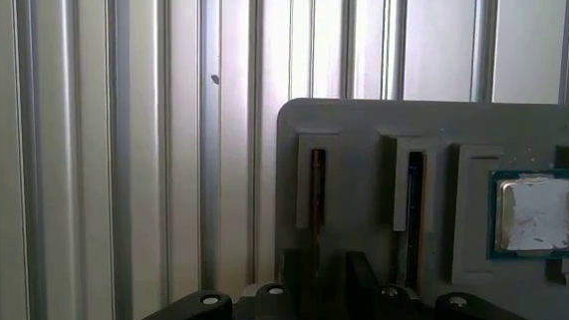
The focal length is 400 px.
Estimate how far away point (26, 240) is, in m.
0.18
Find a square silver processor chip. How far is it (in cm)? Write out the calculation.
Location: (536, 205)
Edges: (534, 256), (537, 174)
Size in the image = sqrt((537 - 534)^2 + (256 - 174)^2) = 82 px
Physical size ≈ 3.4 cm
Distance from the camera = focal length * physical size / size in the image = 400 * 3.4 / 82 = 16.6 cm
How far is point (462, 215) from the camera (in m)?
0.16
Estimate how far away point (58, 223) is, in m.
0.18
